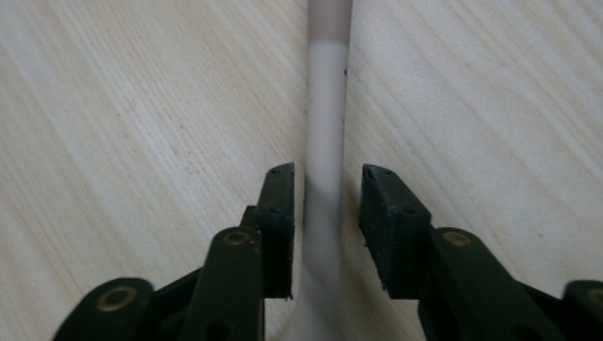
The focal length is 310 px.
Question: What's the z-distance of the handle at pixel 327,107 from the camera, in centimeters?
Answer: The depth is 10.1 cm.

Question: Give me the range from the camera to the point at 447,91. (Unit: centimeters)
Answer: It's 11.8 cm away.

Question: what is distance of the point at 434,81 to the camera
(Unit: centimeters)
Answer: 11.9 cm, roughly.

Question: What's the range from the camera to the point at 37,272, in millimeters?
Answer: Depth: 128 mm.

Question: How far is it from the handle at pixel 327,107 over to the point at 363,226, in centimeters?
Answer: approx 4.0 cm

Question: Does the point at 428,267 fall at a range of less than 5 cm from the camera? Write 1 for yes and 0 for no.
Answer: 0

